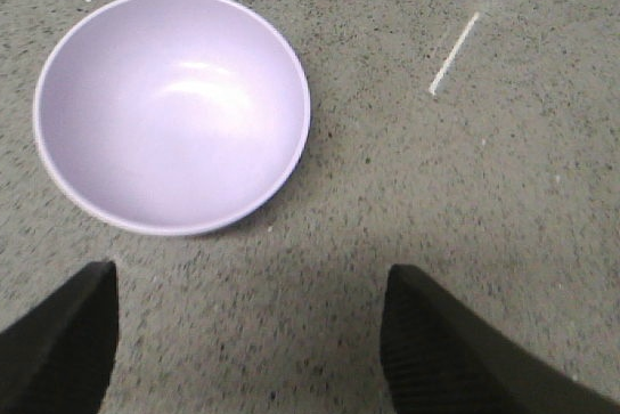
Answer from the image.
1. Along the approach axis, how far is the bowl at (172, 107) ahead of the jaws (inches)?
roughly 8.4 inches
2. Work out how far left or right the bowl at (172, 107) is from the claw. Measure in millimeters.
45 millimeters to the left
